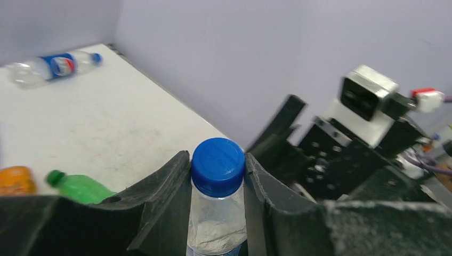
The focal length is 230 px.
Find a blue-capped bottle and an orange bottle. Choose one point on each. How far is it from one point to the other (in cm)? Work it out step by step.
Blue-capped bottle: at (44, 69), depth: about 56.5 cm
Orange bottle: at (16, 178), depth: about 37.3 cm
Difference in the image plane: about 25.5 cm
Depth difference = 56.5 - 37.3 = 19.2 cm
Distance = sqrt(difference in the image plane^2 + depth difference^2) = sqrt(25.5^2 + 19.2^2) = 31.9 cm
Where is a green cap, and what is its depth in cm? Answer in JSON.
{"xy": [55, 175], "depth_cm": 43.6}
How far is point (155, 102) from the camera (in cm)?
74.9
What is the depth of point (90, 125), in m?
0.579
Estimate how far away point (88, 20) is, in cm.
69.7
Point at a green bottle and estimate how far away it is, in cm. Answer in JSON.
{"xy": [77, 186], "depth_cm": 42.5}
